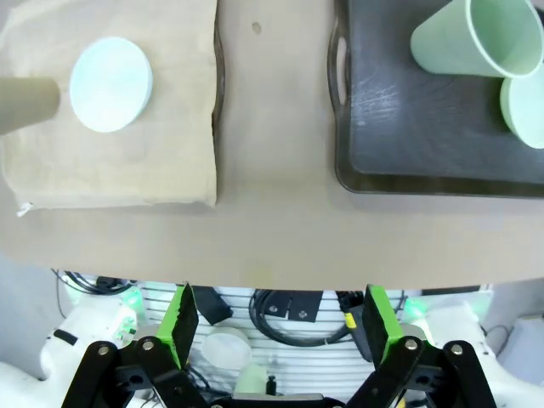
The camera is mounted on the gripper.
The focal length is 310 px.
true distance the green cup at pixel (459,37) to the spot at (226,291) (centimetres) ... 60.2
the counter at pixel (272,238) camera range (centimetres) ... 42.0
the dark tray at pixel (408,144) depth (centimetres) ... 35.8
